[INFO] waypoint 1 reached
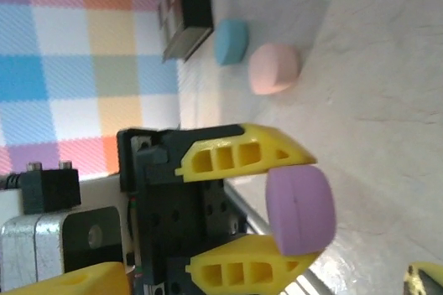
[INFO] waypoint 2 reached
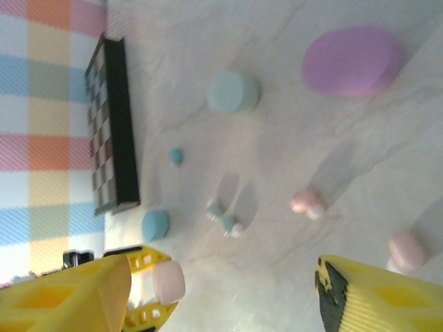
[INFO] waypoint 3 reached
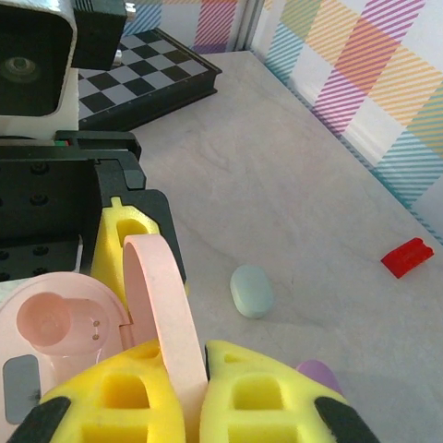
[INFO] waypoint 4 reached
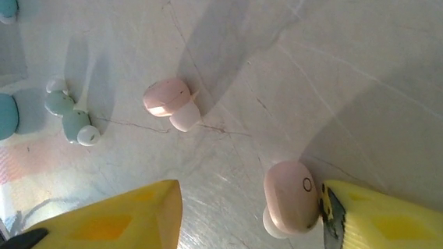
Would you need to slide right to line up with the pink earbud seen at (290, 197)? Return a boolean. True
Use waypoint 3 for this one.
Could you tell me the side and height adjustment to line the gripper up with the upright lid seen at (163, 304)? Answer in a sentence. Move 6 mm to the left and 24 mm up to align with the upright lid seen at (163, 304).
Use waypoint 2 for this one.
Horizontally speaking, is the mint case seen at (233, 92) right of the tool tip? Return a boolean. True
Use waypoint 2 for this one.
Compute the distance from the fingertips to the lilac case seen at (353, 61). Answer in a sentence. The gap is 148 mm.
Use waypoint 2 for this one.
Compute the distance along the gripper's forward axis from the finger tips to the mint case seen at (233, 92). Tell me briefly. About 193 mm, forward only.
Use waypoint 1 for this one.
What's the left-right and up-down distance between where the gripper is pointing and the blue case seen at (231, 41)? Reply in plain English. 35 mm to the left and 25 mm up in the gripper's own frame.
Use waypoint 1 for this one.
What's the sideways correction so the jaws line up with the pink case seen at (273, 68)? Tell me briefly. Roughly 8 mm to the right.
